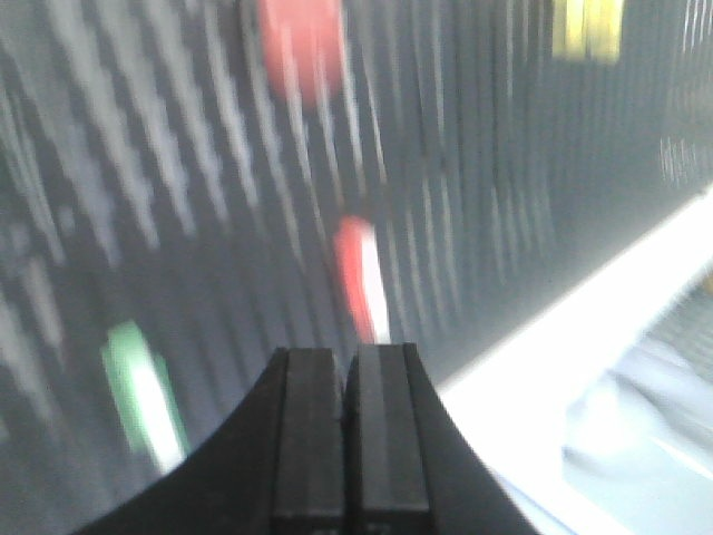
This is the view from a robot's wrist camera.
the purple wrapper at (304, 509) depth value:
not found
